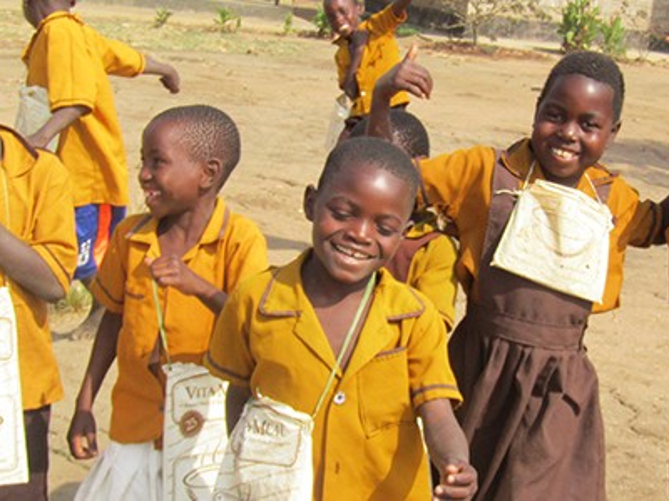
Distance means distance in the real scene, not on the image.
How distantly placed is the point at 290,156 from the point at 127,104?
2.31 metres

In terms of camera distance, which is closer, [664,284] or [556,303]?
[556,303]

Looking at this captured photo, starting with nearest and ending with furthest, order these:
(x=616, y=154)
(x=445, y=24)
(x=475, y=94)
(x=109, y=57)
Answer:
(x=109, y=57), (x=616, y=154), (x=475, y=94), (x=445, y=24)

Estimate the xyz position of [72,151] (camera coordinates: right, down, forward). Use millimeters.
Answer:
(-977, -372, 4307)

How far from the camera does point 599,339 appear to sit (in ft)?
17.5

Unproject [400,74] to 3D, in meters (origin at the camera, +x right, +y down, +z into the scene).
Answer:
(0.16, -0.42, 2.71)

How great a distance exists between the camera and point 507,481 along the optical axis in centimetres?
282

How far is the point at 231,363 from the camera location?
236 centimetres

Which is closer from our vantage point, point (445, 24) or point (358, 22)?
point (358, 22)

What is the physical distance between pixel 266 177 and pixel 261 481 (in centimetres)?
602

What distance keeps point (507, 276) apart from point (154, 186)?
2.83ft

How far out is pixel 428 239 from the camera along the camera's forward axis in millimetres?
2850

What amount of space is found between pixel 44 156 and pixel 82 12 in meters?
16.5

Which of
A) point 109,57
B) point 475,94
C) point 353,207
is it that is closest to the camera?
point 353,207

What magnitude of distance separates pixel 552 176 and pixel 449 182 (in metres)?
0.25

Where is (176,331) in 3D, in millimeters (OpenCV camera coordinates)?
(-366, 188, 2665)

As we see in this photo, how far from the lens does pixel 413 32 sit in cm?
1927

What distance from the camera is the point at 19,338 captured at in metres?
2.71

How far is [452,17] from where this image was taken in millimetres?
20070

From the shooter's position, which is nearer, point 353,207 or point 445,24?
point 353,207

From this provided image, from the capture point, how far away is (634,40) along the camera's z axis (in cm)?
1969

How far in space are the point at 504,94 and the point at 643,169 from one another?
428 cm

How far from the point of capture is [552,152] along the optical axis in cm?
269
